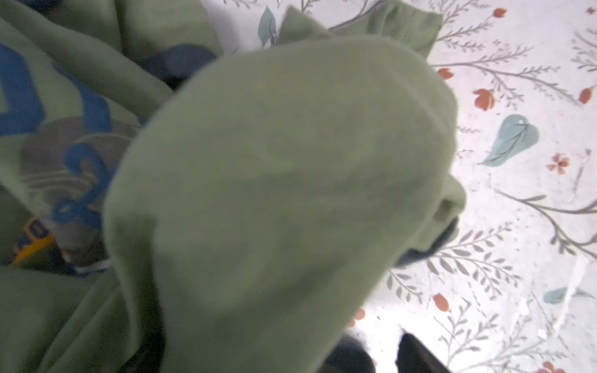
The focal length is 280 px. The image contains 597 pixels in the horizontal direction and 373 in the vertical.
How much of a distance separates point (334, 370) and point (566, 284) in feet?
0.41

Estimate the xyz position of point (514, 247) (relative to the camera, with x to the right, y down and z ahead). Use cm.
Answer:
(11.2, 3.0, 15.4)

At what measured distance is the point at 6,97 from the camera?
0.09 m

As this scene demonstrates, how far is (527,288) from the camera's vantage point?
0.15m

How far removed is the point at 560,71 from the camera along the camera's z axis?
16.3cm

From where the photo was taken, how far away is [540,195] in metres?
0.16

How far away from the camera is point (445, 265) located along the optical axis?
0.15 metres

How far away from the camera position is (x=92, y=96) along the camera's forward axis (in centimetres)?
10.3

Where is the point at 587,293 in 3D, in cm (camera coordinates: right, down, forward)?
(14.6, 5.1, 15.2)

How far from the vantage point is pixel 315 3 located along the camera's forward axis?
0.17m

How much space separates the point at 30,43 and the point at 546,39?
24.4cm

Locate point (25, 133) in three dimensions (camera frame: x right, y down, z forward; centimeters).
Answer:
(-9.2, -1.7, 8.9)

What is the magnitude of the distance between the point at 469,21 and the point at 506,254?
120 millimetres

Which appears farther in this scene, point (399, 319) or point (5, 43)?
point (399, 319)

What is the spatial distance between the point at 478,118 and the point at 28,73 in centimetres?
20.3

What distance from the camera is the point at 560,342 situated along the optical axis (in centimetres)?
15.0

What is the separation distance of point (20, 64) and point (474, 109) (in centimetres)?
20.4

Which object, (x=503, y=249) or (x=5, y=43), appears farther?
(x=503, y=249)

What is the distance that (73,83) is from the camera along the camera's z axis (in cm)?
10.1

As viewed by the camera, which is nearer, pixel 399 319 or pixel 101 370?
pixel 101 370

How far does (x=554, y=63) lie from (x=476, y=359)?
0.15 metres
